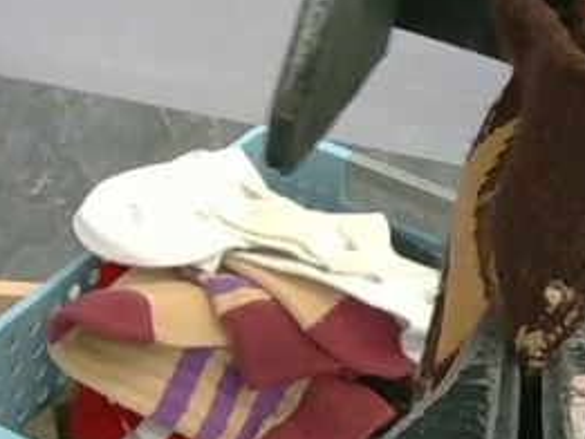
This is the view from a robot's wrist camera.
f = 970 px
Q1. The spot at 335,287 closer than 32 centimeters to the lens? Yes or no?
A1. no

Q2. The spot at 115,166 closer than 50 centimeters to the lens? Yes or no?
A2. no

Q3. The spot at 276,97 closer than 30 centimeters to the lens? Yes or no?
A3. yes

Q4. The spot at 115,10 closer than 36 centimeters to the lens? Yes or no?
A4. no

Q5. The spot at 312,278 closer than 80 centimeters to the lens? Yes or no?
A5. yes

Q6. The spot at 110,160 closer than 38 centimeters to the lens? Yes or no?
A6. no

